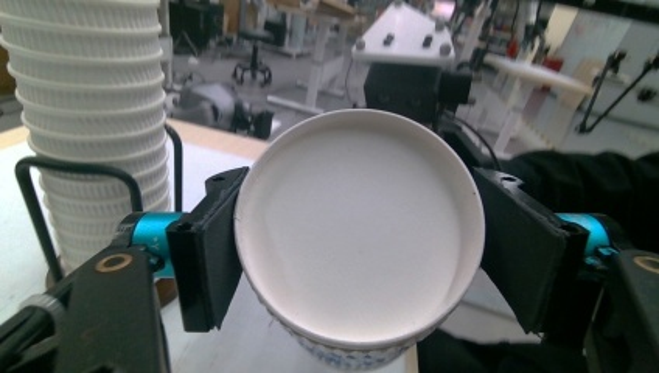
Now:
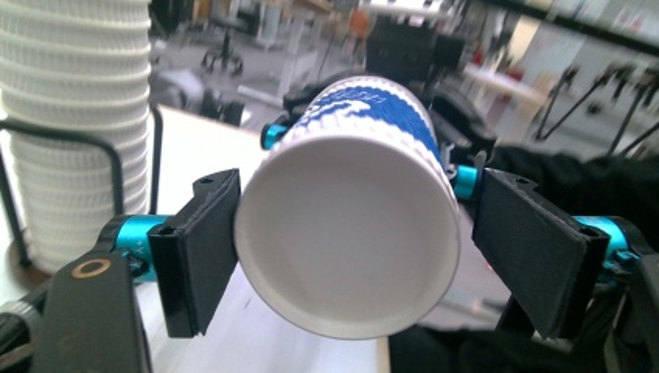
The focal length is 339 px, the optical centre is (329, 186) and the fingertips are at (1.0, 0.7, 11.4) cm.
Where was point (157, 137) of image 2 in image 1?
[177, 159]
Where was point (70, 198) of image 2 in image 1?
[96, 226]
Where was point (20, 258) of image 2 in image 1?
[56, 280]
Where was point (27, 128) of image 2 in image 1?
[52, 163]
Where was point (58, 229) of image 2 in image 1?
[87, 255]
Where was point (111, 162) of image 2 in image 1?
[130, 191]
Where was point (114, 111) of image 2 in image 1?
[130, 141]
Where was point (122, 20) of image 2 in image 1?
[132, 54]
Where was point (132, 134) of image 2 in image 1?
[150, 161]
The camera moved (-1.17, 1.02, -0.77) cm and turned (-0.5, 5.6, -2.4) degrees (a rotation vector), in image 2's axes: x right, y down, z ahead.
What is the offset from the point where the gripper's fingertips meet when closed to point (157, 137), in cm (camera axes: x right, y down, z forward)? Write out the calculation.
In image 1: (177, 159)
Lens distortion: small
Without the rotation = (177, 159) rotated by (0.5, -5.6, 2.4) degrees = (137, 147)
Parallax in x = 137 - 157 = -20 px
Pixels from centre = 137 - 329 = -192 px
Depth = (focal length · move right - pixels from centre · move ahead) / parallax = (339 · (-1.17) - (-192) · (-0.77)) / (-20) = (-396.63 - 147.84) / (-20) = -544.47 / (-20) = 27.2 cm
Right of the camera = (x - centre x) · depth / focal length = (157 - 329) · 27.2 / 339 = -13.8 cm
Down from the camera = (y - centre y) · depth / focal length = (137 - 186) · 27.2 / 339 = -3.9 cm
Offset = (right, down, depth) - fingertips = (-13.8, -3.9, 27.2) - (1.0, 0.7, 11.4) = (-14.8, -4.6, 15.8) cm
Between the fingers? no
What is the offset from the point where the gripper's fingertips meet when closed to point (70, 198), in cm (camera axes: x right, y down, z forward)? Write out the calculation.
In image 1: (96, 226)
Lens distortion: small
Without the rotation = (96, 226) rotated by (0.5, -5.6, 2.4) degrees = (42, 215)
Parallax in x = 42 - 70 = -28 px
Pixels from centre = 42 - 329 = -287 px
Depth = (focal length · move right - pixels from centre · move ahead) / parallax = (339 · (-1.17) - (-287) · (-0.77)) / (-28) = (-396.63 - 220.99) / (-28) = -617.62 / (-28) = 22.1 cm
Right of the camera ≈ -17.1 cm
Down from the camera ≈ 0.8 cm
Offset = (right, down, depth) - fingertips = (-17.1, 0.8, 22.1) - (1.0, 0.7, 11.4) = (-18.1, 0.1, 10.7) cm
Between the fingers? no
